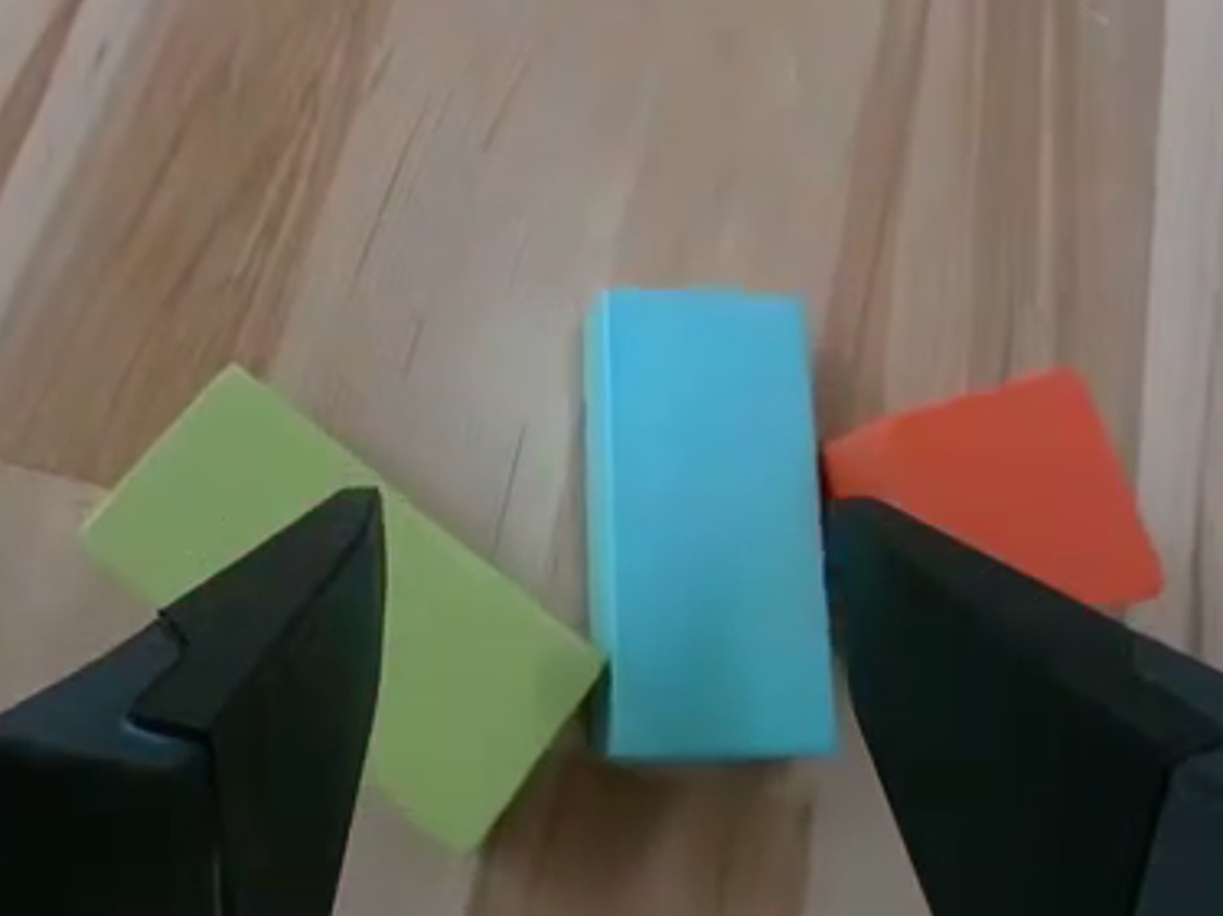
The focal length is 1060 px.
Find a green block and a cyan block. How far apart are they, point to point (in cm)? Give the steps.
Green block: pixel (458, 669), depth ≈ 12.8 cm
Cyan block: pixel (706, 519), depth ≈ 13.7 cm
Gap in the image plane ≈ 3.6 cm
Depth gap = 13.7 − 12.8 = 0.9 cm
Straight-line distance = √(gap in the image plane² + depth gap²) = √(3.6² + 0.9²) = 3.7 cm
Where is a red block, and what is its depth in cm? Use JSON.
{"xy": [999, 487], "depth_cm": 12.8}
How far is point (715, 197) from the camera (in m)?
0.168
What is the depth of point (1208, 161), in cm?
18.4
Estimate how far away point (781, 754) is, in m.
0.131
